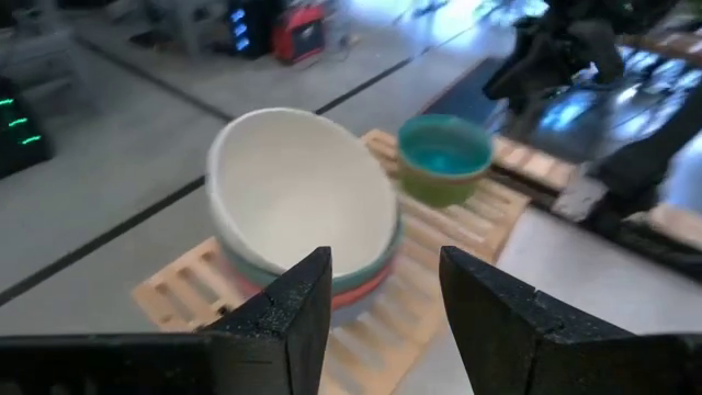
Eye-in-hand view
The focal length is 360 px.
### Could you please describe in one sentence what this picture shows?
Two black gripper fingers point towards a stack of bowls with a white one on top, resting on a slatted wooden surface near a teal and green bowl, with a blurred workspace and robotic equipment in the background.

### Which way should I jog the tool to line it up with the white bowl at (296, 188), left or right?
left

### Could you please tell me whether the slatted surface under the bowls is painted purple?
No, it's light wood-coloured.

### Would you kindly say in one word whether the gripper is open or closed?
Open

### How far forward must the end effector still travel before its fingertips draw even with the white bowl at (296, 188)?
~20.7 cm

